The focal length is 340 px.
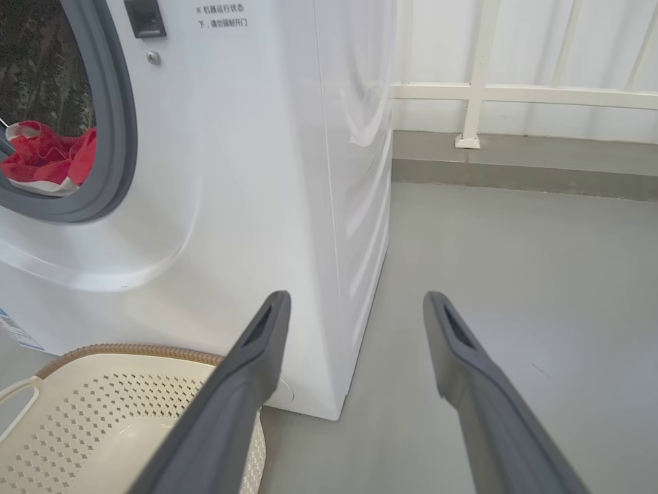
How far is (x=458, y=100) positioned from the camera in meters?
0.842

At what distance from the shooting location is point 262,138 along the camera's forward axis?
19.8 cm

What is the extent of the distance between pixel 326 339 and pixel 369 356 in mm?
225

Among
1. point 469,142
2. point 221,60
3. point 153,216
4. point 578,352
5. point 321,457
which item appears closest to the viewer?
point 221,60

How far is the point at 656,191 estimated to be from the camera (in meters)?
0.736

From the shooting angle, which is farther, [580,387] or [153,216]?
[580,387]

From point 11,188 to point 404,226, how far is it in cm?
64.2

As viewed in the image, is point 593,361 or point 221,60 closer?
point 221,60

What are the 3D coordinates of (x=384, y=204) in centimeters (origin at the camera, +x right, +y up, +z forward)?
(9.1, 7.1, 54.6)

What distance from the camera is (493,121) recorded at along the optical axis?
936 mm

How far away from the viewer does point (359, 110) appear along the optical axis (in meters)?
0.308

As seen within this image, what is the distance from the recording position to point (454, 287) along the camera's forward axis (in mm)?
596

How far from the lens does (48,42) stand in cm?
49.8

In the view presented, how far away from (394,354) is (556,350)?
24.4 cm

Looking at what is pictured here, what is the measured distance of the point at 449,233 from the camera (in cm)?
71.6

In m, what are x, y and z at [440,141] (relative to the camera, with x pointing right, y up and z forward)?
(0.316, 0.300, 0.931)

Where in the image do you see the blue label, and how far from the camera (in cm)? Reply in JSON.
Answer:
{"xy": [3, 322], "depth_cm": 51.3}

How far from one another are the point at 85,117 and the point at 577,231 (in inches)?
37.74
